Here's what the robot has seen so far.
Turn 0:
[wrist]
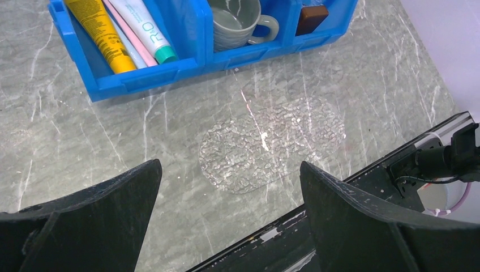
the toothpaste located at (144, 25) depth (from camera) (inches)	13.9
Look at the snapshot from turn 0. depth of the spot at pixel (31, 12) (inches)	13.1
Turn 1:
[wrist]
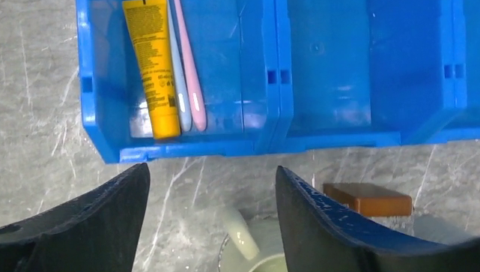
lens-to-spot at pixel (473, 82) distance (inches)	16.0
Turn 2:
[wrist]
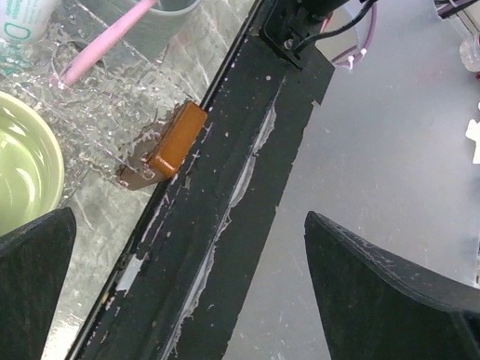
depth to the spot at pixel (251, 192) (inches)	16.0
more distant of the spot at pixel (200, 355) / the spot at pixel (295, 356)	spot at pixel (295, 356)
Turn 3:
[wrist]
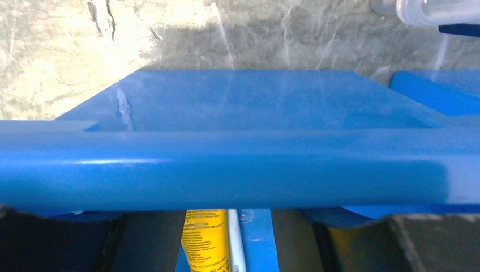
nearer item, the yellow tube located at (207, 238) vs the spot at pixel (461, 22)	spot at pixel (461, 22)
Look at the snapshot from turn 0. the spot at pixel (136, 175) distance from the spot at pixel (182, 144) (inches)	9.7
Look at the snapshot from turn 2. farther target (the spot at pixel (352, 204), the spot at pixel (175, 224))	spot at pixel (352, 204)
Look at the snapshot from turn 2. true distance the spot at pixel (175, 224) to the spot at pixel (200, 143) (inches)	3.3
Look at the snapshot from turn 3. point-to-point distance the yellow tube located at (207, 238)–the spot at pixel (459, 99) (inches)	6.3
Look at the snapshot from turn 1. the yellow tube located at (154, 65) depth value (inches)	12.7
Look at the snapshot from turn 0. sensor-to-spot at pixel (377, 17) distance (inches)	24.6
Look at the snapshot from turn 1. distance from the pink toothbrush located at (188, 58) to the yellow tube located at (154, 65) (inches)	1.6
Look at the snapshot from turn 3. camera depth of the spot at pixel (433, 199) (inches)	2.5
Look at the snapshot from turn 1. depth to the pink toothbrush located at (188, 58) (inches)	13.5
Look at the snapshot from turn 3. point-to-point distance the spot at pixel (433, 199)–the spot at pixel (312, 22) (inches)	4.2
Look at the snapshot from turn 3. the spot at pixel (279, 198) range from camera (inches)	2.4
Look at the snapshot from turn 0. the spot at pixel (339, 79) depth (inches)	20.2
